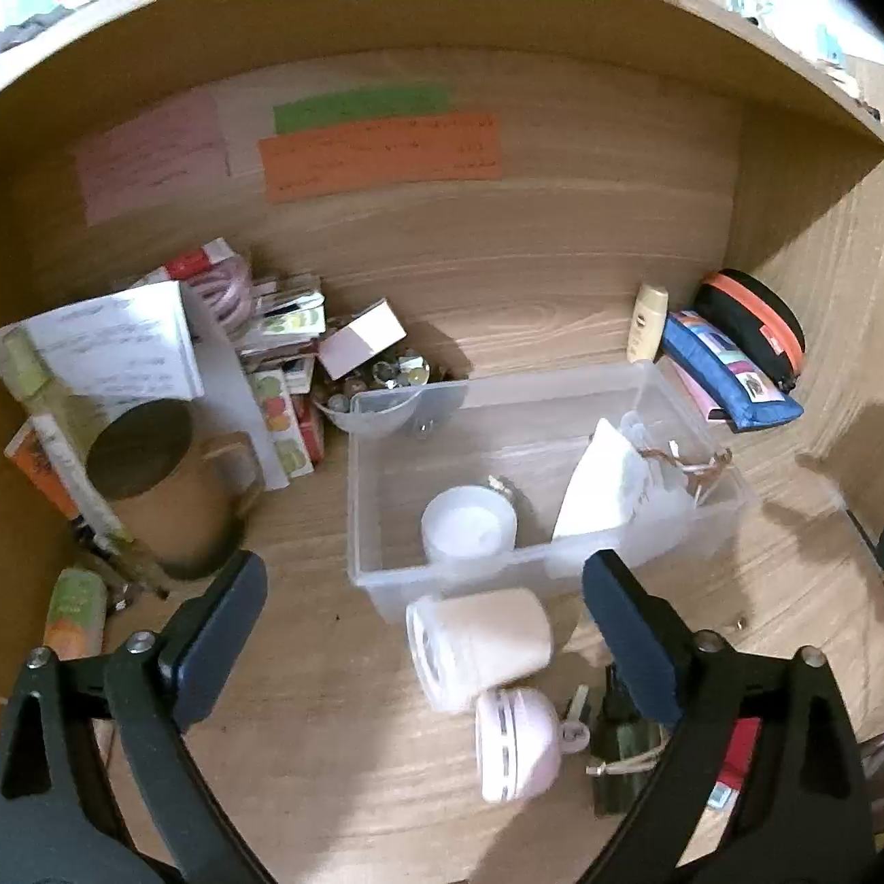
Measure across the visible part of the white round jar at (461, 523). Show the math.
Real size ≈ 6.6 cm
Edge pixels: (421, 527), (517, 518)
Apparent size = √((517 - 421)² + (527 - 518)²) = 96 px
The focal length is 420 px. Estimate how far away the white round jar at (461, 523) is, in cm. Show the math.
Depth = focal length · real size / apparent size = 420 · 6.6 / 96 = 28.9 cm
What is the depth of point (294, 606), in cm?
27.0
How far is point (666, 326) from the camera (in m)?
0.419
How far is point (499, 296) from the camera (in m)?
0.410
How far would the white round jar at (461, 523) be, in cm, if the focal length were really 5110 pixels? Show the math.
Depth = focal length · real size / apparent size = 5110 · 6.6 / 96 = 351.3 cm
